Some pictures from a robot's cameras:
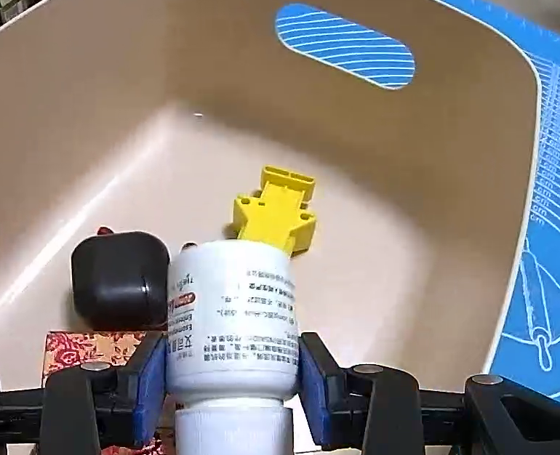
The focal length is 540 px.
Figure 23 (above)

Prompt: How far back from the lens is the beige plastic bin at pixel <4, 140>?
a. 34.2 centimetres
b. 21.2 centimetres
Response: b

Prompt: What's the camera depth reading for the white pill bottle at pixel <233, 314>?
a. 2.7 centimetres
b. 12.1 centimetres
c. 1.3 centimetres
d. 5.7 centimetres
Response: b

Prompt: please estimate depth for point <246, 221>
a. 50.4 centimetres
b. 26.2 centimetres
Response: b

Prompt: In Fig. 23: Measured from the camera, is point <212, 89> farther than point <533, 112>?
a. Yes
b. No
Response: a

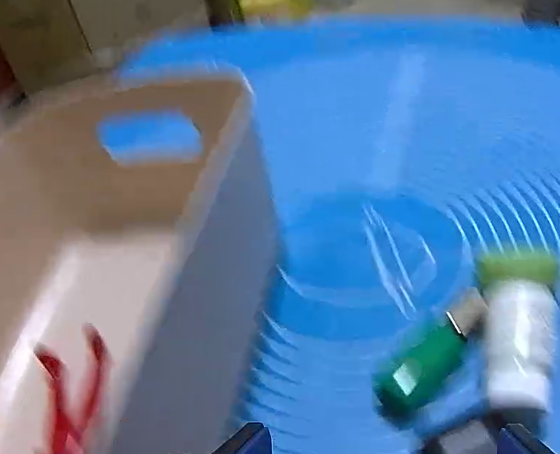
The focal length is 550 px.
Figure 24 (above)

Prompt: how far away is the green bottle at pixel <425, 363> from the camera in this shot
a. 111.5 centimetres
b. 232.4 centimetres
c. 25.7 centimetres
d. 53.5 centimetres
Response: c

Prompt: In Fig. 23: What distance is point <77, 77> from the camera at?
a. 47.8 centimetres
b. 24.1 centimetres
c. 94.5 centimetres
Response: b

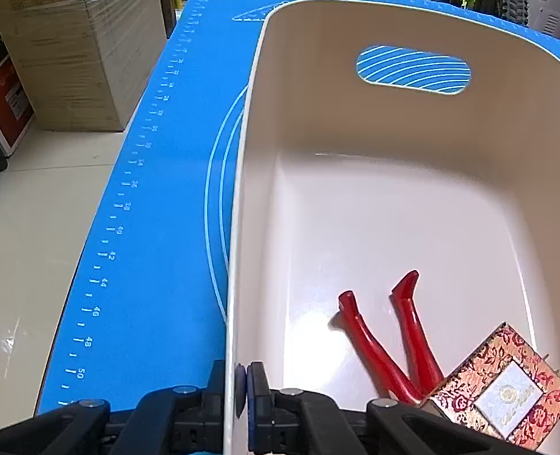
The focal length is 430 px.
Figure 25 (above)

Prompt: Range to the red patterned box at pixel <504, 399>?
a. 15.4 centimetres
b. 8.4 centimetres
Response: a

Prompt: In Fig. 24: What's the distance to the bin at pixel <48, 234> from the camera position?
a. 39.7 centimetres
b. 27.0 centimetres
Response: a

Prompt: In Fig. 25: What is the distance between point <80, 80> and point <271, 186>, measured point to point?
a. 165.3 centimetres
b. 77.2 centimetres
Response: b

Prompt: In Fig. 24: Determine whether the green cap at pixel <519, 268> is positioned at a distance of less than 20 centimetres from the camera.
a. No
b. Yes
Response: a

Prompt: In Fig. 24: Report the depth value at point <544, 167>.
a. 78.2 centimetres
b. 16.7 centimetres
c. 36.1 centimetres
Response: c

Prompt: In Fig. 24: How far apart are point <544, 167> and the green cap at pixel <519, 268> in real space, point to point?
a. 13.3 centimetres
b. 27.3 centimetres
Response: a

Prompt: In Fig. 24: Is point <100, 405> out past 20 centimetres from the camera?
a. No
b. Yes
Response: b

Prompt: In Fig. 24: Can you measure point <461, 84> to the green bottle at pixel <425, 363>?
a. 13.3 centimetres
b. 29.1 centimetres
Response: b

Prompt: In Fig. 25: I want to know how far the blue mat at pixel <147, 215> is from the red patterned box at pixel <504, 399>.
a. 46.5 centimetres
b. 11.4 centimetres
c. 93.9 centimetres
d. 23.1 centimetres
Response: d

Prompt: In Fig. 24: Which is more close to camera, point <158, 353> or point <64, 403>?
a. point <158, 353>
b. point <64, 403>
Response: a

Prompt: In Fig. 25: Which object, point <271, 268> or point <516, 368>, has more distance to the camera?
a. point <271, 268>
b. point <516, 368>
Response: a

